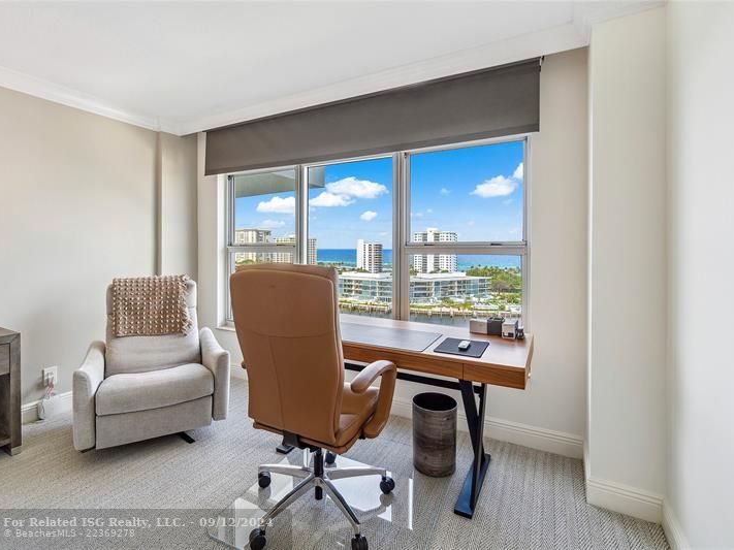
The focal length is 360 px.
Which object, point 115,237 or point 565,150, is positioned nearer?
point 565,150

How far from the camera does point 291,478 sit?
1.96m

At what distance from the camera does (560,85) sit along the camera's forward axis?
85.8 inches

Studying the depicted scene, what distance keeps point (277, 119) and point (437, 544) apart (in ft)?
10.2

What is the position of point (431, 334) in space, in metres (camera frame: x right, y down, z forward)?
(0.40, 0.37, 2.23)

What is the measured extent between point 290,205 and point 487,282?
1920 millimetres

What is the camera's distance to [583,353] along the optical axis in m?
2.18

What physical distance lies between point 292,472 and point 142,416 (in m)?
1.06

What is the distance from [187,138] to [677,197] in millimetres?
3883

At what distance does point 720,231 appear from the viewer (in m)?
1.19

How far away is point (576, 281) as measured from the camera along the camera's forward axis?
2.18 m

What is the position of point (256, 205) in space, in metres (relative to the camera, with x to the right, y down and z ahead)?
(-1.12, -0.70, 3.60)

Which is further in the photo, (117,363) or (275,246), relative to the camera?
(275,246)

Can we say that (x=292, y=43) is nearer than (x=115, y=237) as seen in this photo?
Yes

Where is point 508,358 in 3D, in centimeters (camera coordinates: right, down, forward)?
(69, 41, 176)

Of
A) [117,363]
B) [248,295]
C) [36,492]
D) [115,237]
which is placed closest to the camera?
[248,295]

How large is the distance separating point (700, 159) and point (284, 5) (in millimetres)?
1933

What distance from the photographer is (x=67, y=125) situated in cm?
273

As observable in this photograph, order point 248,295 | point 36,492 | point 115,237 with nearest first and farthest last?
point 248,295 → point 36,492 → point 115,237

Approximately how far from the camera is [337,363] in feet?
4.52

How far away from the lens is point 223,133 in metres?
3.39

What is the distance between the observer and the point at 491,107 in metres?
2.25

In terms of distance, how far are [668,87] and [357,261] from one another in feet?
7.07
